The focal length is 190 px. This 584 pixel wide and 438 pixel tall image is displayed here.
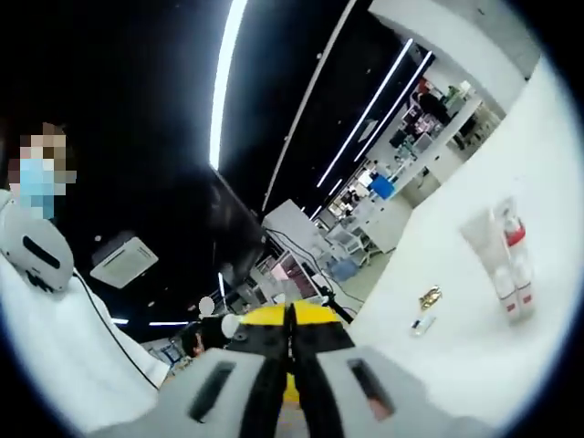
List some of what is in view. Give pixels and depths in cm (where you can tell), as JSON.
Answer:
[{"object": "clear sachet", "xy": [421, 324]}, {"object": "white table", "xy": [511, 183]}, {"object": "white tube", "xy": [484, 250]}, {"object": "red-capped bottle", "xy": [513, 260]}, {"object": "small gold packet", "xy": [429, 297], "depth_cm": 36.3}]

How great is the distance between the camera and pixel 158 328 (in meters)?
4.101

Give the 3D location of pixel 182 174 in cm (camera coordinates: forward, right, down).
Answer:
(208.4, -134.9, -54.0)

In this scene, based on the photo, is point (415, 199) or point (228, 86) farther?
point (415, 199)

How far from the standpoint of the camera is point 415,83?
11.778 ft

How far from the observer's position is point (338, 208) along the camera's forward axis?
5.127 metres

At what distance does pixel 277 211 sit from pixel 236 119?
328.3cm

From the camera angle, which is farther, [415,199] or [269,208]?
[269,208]

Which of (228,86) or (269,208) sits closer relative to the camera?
(228,86)

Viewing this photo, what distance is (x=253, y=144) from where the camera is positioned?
2.713m

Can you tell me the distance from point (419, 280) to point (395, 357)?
269mm

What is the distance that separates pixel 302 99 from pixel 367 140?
3461mm

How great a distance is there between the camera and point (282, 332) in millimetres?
75

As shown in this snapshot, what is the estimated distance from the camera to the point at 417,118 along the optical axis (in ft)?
11.016

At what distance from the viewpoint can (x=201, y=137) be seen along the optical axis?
1865mm

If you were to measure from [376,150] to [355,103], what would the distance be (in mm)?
2019

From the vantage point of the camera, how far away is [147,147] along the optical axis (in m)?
1.446

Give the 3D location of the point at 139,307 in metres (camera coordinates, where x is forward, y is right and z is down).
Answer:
(3.174, -3.690, 2.176)
